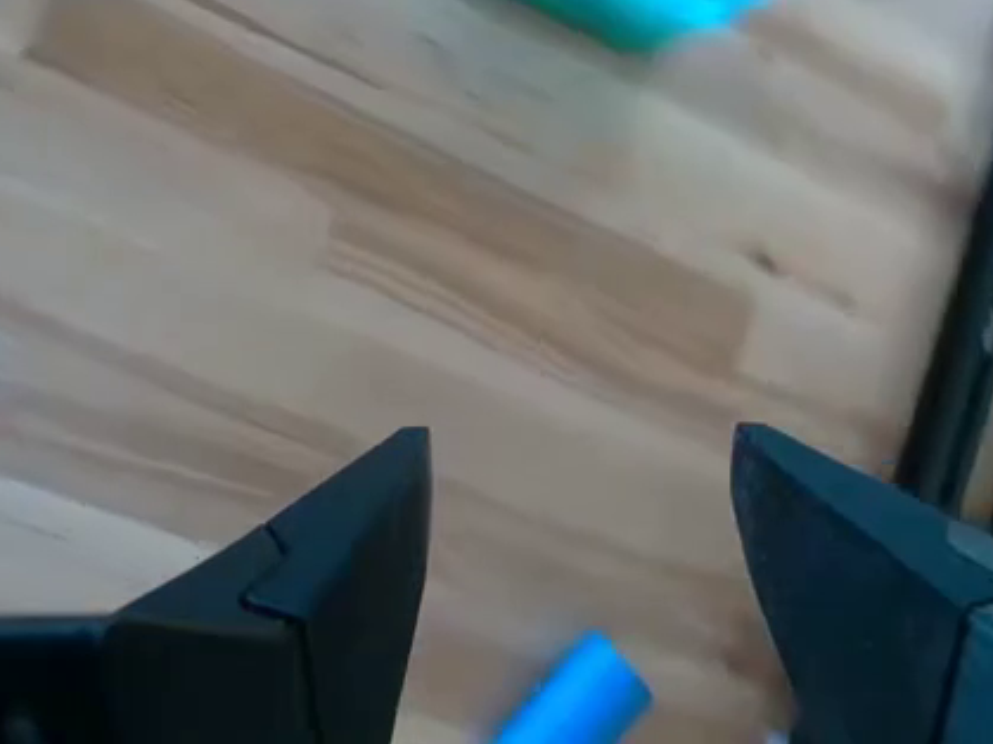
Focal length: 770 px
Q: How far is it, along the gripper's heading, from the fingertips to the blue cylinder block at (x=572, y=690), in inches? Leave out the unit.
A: 4.5
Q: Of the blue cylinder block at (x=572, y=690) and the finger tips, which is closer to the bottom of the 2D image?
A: the blue cylinder block at (x=572, y=690)
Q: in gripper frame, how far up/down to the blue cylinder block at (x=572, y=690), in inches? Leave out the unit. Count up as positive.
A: -6.3
